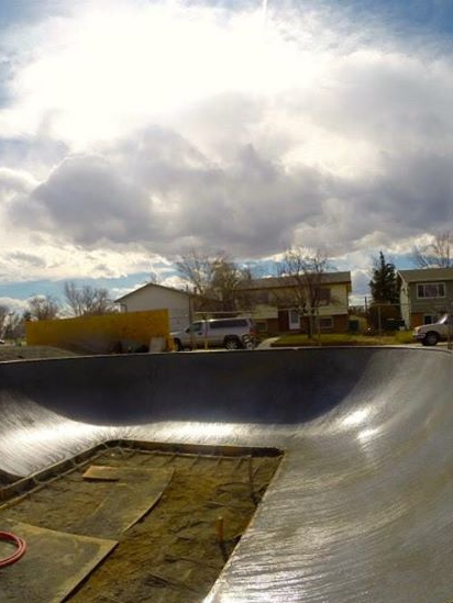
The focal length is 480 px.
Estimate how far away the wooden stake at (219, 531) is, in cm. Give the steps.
Edges: (220, 517), (220, 545)
Actual size ~ 29.6 cm
Size in pixels = 545 - 517 = 28 px
Depth = focal length * actual size / size in pixels = 480 * 29.6 / 28 = 507.4 cm
